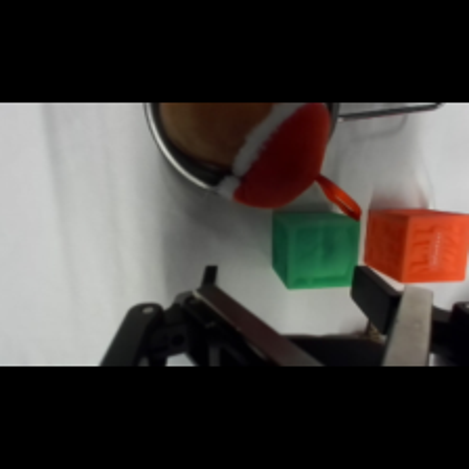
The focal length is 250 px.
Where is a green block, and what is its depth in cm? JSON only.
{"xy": [315, 248], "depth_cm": 19.8}
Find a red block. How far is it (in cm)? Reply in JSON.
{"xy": [417, 243], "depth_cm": 18.6}
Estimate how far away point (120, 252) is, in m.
0.23
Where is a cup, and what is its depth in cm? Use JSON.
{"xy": [189, 158], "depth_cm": 17.0}
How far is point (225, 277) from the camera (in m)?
0.24
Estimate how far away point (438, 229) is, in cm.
18.4
